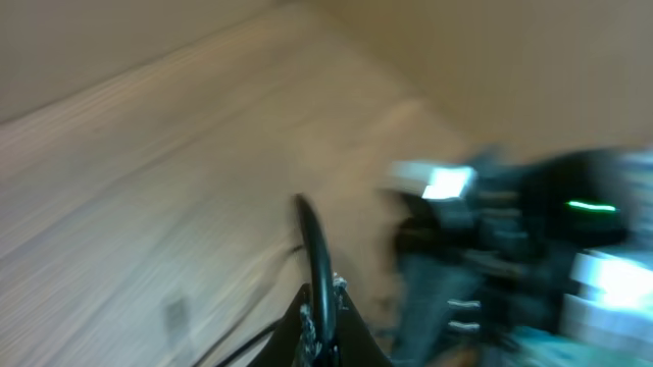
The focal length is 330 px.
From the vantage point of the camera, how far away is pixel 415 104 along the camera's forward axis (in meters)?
0.81

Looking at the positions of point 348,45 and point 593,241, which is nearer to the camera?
point 593,241

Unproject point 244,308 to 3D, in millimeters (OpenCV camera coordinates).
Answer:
(-113, 168, 447)

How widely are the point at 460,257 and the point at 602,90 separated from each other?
2.105 ft

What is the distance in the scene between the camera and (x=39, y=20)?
400 mm

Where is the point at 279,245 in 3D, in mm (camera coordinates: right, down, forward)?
(-74, 94, 508)

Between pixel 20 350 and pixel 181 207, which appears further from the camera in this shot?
pixel 181 207

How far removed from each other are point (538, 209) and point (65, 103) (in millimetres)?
616

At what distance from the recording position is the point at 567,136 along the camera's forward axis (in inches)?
27.74

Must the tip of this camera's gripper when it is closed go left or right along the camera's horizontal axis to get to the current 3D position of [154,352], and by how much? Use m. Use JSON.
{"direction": "left", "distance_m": 0.203}

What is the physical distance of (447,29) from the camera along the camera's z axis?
0.71 meters

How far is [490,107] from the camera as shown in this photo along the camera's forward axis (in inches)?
29.88

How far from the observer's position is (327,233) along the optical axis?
54.8 centimetres

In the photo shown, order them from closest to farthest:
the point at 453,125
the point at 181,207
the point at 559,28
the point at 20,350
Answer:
the point at 20,350 → the point at 181,207 → the point at 559,28 → the point at 453,125

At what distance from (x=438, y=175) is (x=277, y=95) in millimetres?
520

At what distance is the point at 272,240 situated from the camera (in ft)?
1.67

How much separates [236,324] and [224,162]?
0.25m

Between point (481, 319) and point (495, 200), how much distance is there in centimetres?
7.9

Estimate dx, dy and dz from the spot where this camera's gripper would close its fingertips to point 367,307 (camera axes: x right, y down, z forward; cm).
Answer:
(6.3, 15.8, 41.7)

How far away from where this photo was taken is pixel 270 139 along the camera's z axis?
23.61 inches

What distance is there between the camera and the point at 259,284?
469mm

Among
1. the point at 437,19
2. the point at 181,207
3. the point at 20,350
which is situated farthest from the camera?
the point at 437,19

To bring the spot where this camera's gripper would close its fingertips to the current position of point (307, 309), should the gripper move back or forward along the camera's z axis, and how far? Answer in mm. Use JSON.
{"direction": "back", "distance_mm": 20}

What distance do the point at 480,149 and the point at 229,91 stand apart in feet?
1.98

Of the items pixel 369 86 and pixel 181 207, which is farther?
pixel 369 86

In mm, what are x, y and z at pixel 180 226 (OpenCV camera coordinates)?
(-208, 61, 467)

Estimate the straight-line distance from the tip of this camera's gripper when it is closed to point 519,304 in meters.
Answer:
0.18
